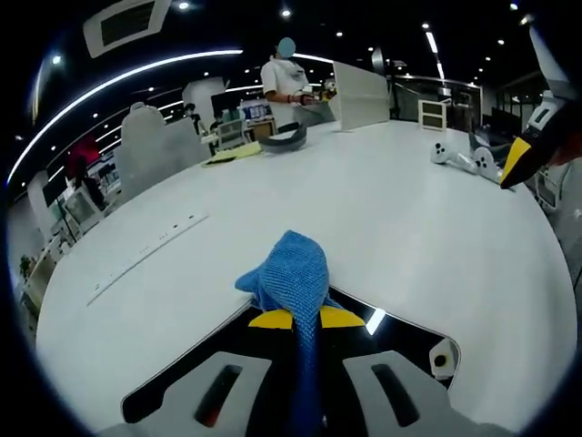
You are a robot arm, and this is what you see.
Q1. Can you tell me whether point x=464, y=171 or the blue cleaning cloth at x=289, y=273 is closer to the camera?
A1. the blue cleaning cloth at x=289, y=273

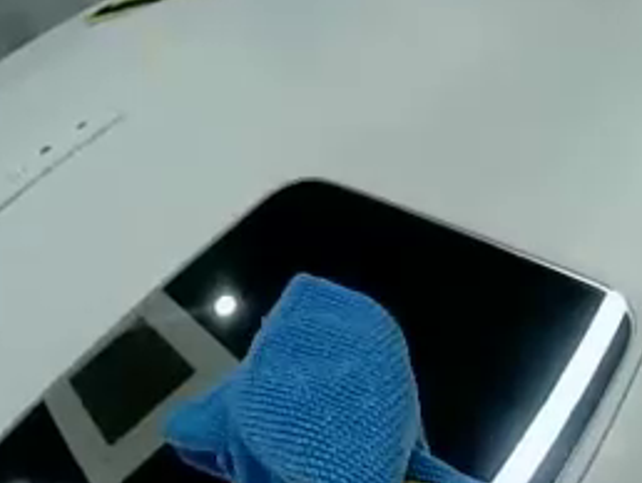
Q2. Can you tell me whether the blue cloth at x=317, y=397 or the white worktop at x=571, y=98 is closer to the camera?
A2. the blue cloth

